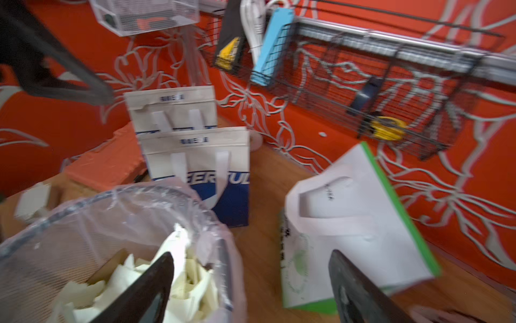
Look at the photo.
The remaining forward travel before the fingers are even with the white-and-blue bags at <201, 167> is 261 mm.
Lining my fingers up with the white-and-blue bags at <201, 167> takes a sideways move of 109 mm left.
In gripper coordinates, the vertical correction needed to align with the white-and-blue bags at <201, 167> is 96 mm down.
